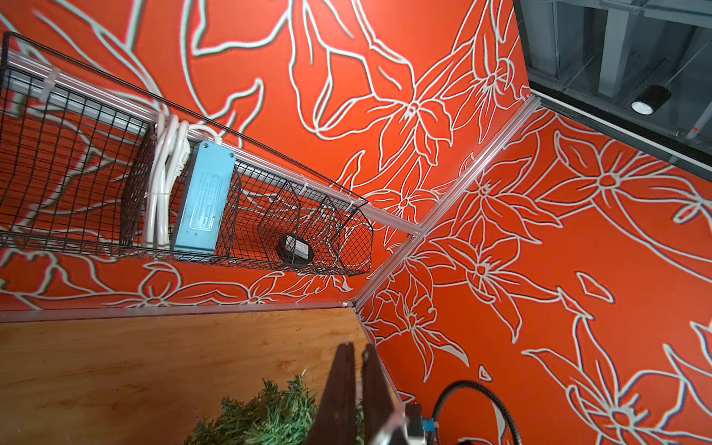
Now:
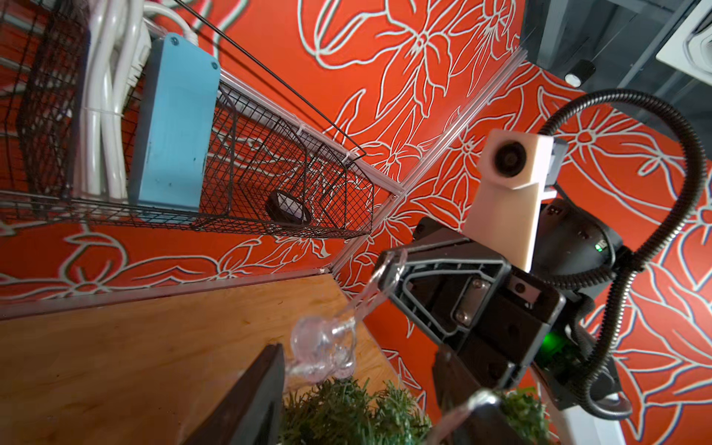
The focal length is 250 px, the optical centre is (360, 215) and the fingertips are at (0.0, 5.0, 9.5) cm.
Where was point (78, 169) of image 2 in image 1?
[142, 227]
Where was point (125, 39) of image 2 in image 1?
[175, 150]
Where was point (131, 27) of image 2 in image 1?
[178, 143]
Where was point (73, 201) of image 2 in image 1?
[137, 247]
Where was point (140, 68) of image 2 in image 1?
[183, 165]
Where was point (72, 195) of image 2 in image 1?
[138, 243]
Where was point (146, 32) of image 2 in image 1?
[187, 144]
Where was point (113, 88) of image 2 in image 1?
[166, 179]
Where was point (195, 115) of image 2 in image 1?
[215, 190]
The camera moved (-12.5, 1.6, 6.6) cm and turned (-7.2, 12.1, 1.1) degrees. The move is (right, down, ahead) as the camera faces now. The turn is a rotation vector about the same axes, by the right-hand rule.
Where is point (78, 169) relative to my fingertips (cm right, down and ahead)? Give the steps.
Match in image 1: (142, 227)
Lens distortion: small
Without the rotation = (142, 227) rotated by (7.2, -12.1, -1.1) degrees = (26, 200)
Shift in x = 26 - 78 = -52 px
Pixels from centre = 26 - 360 = -334 px
Depth = (focal length * move right - pixels from centre * move ahead) / shift = (250 * (-12.5) - (-334) * 6.6) / (-52) = (-3125 - (-2204.4)) / (-52) = -920.6 / (-52) = 17.7 cm
Right of the camera: about -20.0 cm
Down from the camera: about -3.1 cm
From the fingertips = (right, down, depth) - fingertips = (-20.0, -3.1, 17.7) - (0.0, 5.0, 9.5) = (-20.0, -8.1, 8.2) cm
If I closed now, would that point be between the fingertips? no
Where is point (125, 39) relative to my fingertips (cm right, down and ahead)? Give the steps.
Match in image 1: (175, 150)
Lens distortion: small
Without the rotation = (175, 150) rotated by (7.2, -12.1, -1.1) degrees = (62, 101)
Shift in x = 62 - 125 = -63 px
Pixels from centre = 62 - 360 = -298 px
Depth = (focal length * move right - pixels from centre * move ahead) / shift = (250 * (-12.5) - (-298) * 6.6) / (-63) = (-3125 - (-1966.8)) / (-63) = -1158.2 / (-63) = 18.4 cm
Right of the camera: about -17.4 cm
Down from the camera: about -12.2 cm
From the fingertips = (right, down, depth) - fingertips = (-17.4, -12.2, 18.4) - (0.0, 5.0, 9.5) = (-17.4, -17.2, 8.9) cm
If I closed now, would that point be between the fingertips? no
